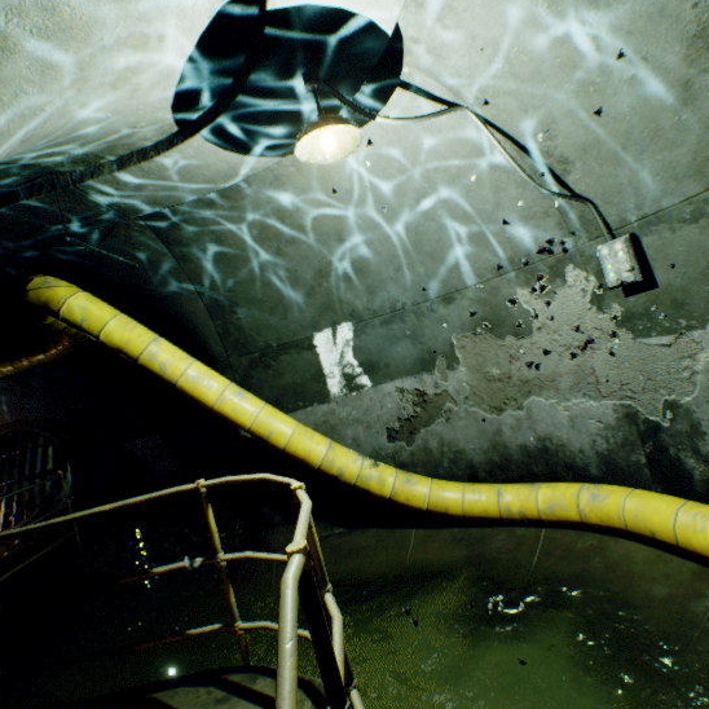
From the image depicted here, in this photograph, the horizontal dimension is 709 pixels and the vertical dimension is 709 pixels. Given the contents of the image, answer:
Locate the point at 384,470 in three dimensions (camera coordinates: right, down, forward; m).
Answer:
(0.39, 1.45, 5.22)

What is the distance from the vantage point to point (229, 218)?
475 cm

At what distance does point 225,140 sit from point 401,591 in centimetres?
480

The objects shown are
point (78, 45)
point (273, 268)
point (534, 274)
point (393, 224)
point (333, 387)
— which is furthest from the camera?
point (333, 387)

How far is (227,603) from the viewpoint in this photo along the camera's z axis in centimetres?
544

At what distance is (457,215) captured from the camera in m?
4.40

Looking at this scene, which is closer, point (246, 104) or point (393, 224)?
point (246, 104)

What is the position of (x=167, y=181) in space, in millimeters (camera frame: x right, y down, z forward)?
(-1671, -1559, 3771)

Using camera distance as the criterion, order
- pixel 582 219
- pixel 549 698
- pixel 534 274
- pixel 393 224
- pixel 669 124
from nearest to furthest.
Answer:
pixel 669 124
pixel 549 698
pixel 582 219
pixel 534 274
pixel 393 224

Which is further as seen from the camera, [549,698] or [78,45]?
[549,698]

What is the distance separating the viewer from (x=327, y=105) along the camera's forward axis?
3.23 metres

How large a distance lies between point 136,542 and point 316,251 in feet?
27.7

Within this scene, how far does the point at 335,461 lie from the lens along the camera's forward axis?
16.8 feet

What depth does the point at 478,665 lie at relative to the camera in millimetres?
3498

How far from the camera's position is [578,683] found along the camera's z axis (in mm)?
3048

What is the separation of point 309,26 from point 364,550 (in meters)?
5.46

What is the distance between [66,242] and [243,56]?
3.19 metres

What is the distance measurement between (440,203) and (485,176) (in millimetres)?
592

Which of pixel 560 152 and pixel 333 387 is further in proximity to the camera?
pixel 333 387

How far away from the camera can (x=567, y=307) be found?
4107 millimetres

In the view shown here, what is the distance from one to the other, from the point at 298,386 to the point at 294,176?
114 inches

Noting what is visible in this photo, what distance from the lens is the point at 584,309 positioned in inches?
156

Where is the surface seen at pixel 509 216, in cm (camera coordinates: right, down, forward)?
(158, -141, 411)
